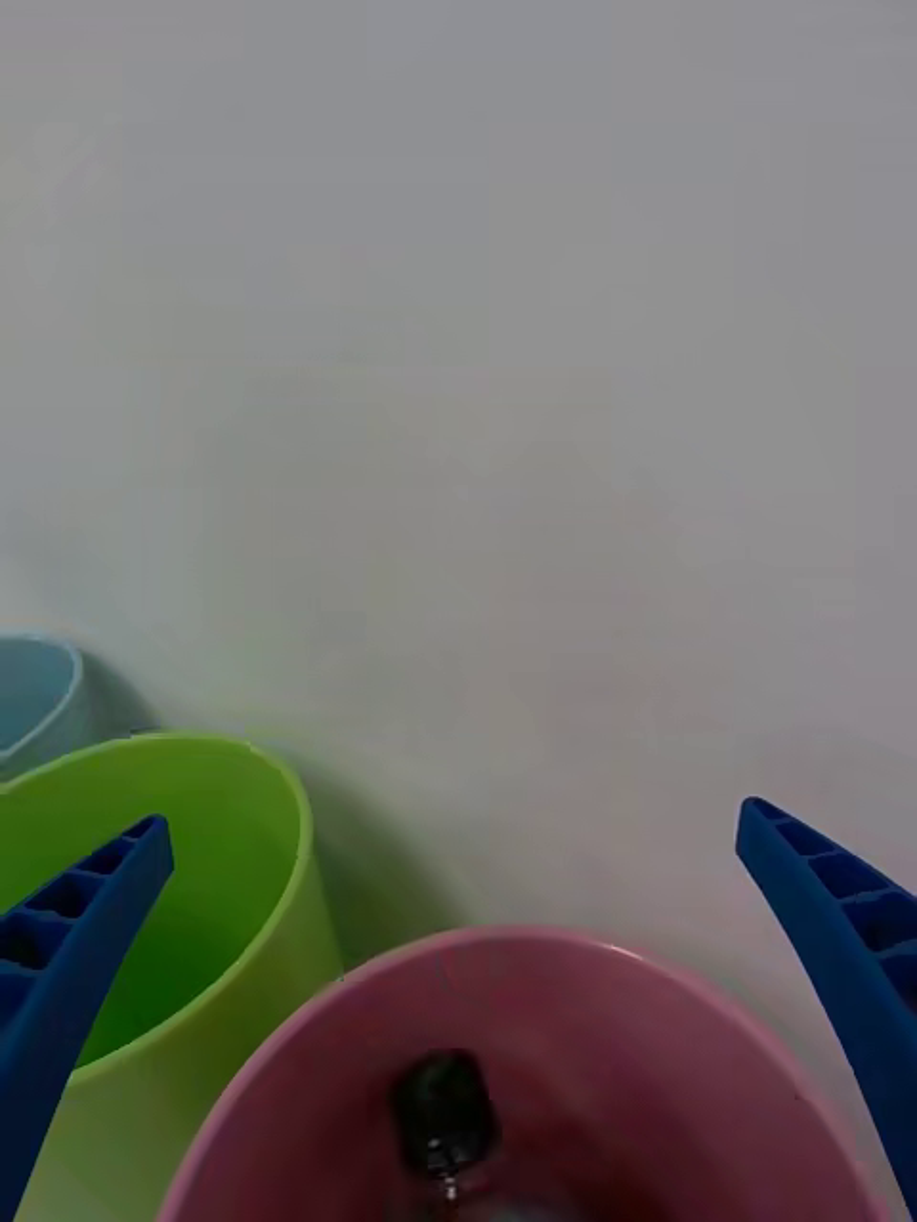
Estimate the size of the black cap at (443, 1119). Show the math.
Physical size ~ 3.7 cm
Opposite edges: (423, 1058), (460, 1168)
Size in pixels = sqrt((460 - 423)**2 + (1168 - 1058)**2) = 116 px
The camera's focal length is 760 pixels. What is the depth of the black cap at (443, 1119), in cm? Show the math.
Distance from the camera = focal length * physical size / size in pixels = 760 * 3.7 / 116 = 24.2 cm
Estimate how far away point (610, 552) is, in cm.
21.4
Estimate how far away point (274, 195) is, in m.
0.219
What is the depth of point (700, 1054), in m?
0.210
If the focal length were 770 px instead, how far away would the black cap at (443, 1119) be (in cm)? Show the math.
Distance from the camera = focal length * physical size / size in pixels = 770 * 3.7 / 116 = 24.6 cm
